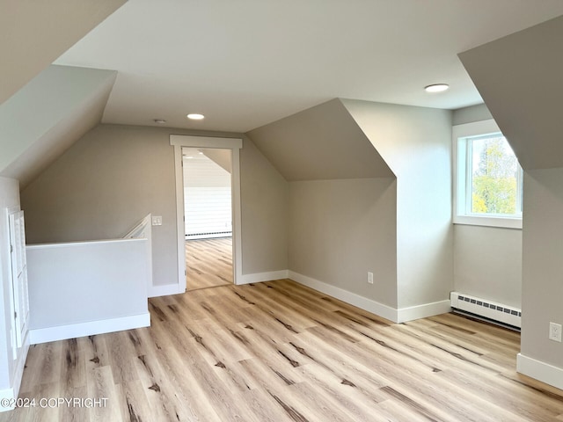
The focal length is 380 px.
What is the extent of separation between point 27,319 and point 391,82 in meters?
3.57

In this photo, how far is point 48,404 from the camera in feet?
7.93

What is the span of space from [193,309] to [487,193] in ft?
11.1

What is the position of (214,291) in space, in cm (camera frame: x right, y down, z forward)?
(-91, 108, 509)

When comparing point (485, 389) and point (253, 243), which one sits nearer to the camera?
point (485, 389)

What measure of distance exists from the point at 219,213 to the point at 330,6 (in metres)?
8.91

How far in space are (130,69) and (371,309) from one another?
10.7 feet

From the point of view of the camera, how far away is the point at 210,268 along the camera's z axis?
21.4ft

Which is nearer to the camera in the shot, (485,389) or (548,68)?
(548,68)

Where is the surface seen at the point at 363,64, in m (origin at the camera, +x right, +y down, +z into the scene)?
(0.54, -0.96, 2.47)

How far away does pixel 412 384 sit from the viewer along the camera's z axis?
2.61 meters

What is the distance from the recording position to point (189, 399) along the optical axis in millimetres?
2457

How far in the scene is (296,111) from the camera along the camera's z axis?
3.88 meters

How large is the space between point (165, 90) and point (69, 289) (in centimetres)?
199

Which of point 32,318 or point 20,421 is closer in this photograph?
point 20,421

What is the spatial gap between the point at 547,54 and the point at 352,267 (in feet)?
9.54

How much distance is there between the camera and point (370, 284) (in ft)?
13.6

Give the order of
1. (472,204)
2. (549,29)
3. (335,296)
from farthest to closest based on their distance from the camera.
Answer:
(335,296) > (472,204) > (549,29)

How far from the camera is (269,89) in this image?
3.05 meters

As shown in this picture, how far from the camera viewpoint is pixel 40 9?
1.05m

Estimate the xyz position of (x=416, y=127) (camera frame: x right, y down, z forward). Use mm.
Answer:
(1373, -846, 3848)

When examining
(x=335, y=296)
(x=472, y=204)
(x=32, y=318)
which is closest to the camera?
(x=32, y=318)

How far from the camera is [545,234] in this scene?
2.60 meters
